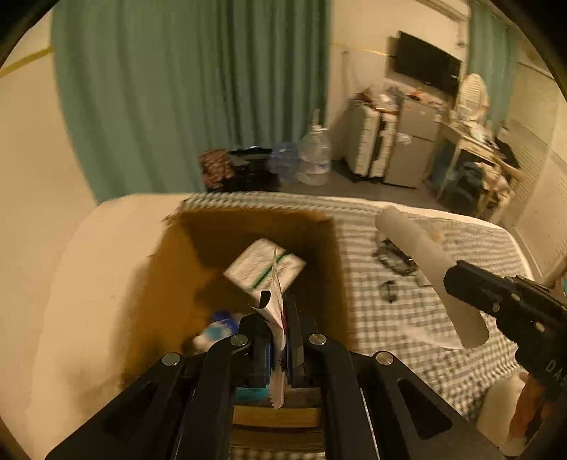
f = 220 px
Relative to the camera, the point at 430,93 is deeper than the point at 233,222 by 0.89 metres.
Looking through the camera, the paper packet near 276,318 is about 0.09 metres away.
Taking the brown box near 170,283 as the reference, the point at 298,106 is farther away by 1.33 metres.
